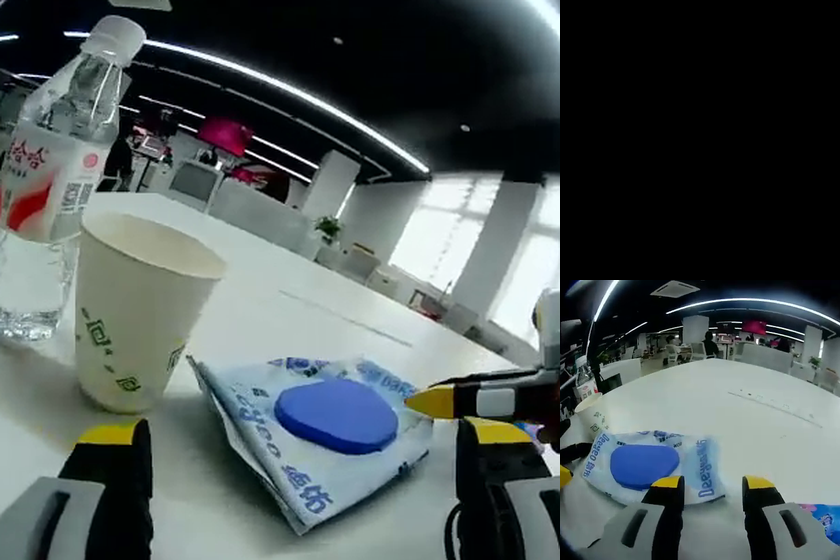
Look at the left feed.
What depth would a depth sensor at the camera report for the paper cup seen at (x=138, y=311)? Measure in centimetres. 9.9
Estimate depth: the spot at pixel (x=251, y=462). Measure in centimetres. 10.6
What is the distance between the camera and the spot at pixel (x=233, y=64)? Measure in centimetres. 328.3
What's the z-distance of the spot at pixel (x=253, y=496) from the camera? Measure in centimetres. 10.7
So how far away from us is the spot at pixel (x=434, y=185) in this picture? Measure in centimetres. 418.9
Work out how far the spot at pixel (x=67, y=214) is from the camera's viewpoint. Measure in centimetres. 10.9
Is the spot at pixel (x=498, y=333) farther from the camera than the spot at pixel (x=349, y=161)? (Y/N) N
